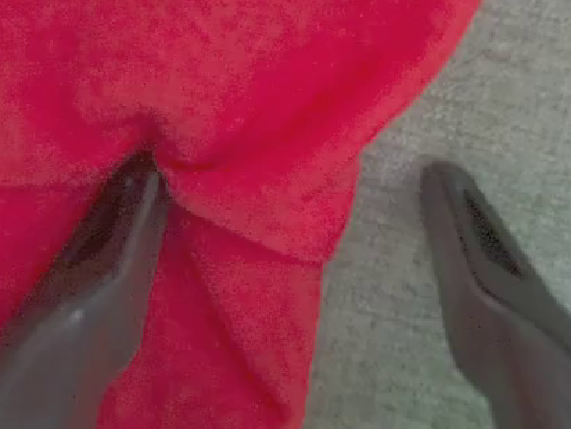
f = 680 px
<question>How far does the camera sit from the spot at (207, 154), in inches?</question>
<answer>Roughly 4 inches from the viewpoint.</answer>
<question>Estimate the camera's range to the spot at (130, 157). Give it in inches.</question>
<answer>Roughly 4 inches from the viewpoint.</answer>
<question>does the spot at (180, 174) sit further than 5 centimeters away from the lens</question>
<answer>Yes</answer>
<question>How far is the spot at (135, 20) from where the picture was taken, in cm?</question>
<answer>It's roughly 9 centimeters from the lens.</answer>
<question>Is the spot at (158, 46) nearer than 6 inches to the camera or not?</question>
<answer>Yes</answer>
